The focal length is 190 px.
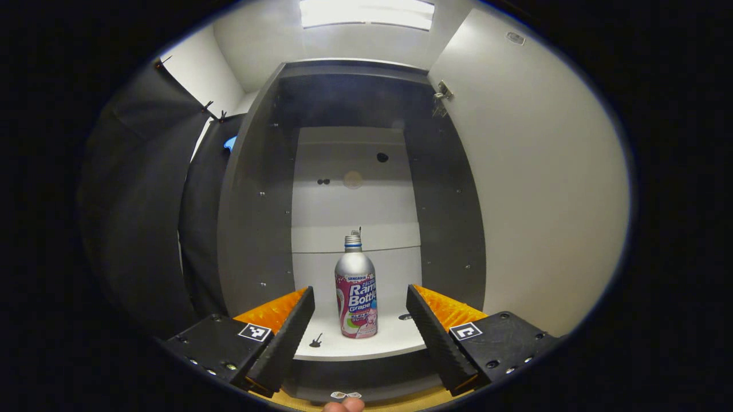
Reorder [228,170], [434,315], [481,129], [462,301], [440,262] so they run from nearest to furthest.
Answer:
[434,315] → [228,170] → [481,129] → [462,301] → [440,262]

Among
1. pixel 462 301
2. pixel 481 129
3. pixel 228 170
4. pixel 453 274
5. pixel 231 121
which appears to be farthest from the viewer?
pixel 231 121

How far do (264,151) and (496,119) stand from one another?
0.359 meters

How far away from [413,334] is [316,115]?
60.5cm

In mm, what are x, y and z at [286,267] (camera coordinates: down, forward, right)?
(143, 344, -165)

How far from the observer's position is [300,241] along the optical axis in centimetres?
40.7

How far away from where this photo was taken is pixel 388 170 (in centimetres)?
50.8

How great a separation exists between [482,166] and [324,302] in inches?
17.86

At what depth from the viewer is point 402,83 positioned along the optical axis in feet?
1.015

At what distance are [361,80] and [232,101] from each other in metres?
1.623

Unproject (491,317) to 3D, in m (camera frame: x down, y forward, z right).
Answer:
(0.071, 0.067, 0.072)

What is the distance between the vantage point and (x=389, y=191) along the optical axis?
0.486m

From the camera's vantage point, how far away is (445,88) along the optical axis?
26.3 cm

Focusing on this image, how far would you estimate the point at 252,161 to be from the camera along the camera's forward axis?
0.216 m

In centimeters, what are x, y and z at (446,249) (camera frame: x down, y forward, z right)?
(9.6, 33.6, 16.5)

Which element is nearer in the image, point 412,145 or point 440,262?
point 440,262

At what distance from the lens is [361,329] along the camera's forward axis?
21.8 cm

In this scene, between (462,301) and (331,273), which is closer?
(462,301)

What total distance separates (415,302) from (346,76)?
43.2cm

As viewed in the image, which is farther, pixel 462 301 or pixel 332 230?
pixel 332 230

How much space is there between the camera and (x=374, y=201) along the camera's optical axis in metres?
0.469

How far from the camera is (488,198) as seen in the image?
0.721ft

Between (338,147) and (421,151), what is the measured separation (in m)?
0.241
